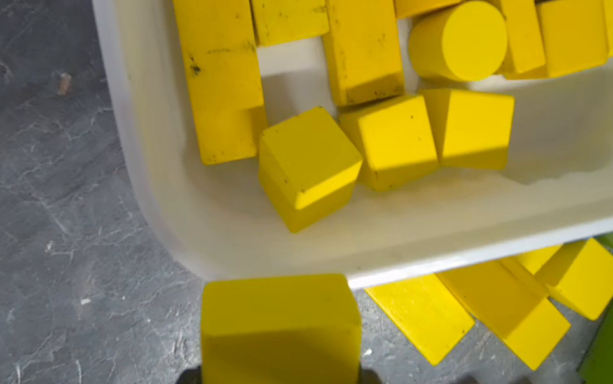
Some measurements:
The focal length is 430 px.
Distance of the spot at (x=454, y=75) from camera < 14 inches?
yes
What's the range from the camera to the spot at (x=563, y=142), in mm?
222 millimetres
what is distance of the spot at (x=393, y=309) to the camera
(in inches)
8.2 inches
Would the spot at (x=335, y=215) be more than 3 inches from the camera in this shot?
yes
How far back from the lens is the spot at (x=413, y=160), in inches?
7.0 inches
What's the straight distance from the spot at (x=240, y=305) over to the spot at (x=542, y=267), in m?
0.185 metres
